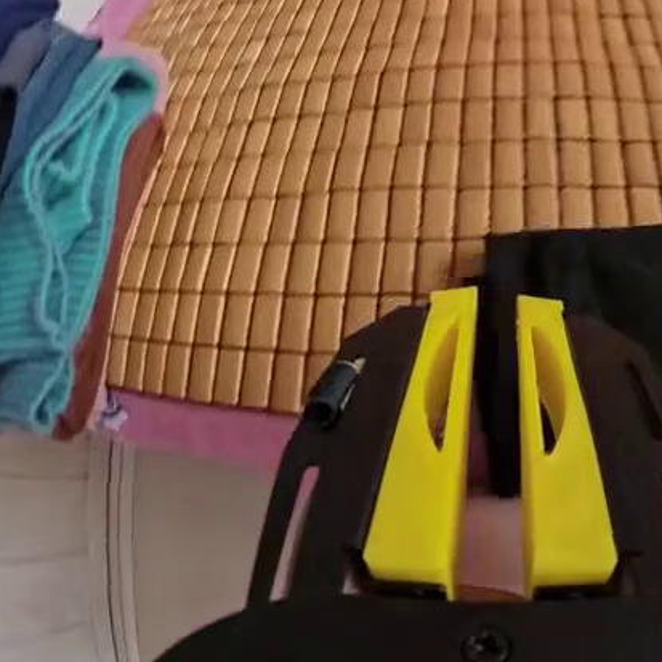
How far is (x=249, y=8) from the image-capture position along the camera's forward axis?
42.9cm

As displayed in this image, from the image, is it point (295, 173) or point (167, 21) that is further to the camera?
point (167, 21)

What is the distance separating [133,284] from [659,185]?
1.311 ft

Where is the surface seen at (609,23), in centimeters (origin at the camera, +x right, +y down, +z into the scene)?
(20.9, -26.0, 26.8)

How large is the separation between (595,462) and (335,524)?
0.04 meters

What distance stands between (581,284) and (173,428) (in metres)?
0.30

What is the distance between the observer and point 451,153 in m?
0.28

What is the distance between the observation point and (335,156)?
12.68 inches

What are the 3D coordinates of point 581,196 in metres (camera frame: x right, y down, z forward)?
(0.151, -0.085, 0.242)

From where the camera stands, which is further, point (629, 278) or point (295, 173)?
point (295, 173)

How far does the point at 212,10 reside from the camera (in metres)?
0.45

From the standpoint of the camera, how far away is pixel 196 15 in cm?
46.2

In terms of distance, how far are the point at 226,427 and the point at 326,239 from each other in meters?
0.14

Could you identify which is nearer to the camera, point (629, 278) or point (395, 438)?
point (395, 438)

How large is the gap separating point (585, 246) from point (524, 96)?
0.13m

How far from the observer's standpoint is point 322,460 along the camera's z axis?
83mm

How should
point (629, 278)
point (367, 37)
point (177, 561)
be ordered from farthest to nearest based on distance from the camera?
point (177, 561)
point (367, 37)
point (629, 278)

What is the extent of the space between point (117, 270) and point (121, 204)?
0.144 feet

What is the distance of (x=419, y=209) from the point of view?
283 millimetres

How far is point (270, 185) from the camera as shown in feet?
1.11

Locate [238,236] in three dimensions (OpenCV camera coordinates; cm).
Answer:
(-7.0, -6.7, 33.6)

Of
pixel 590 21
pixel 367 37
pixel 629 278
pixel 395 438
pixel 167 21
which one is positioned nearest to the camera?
pixel 395 438

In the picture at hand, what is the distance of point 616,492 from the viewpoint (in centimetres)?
6.1
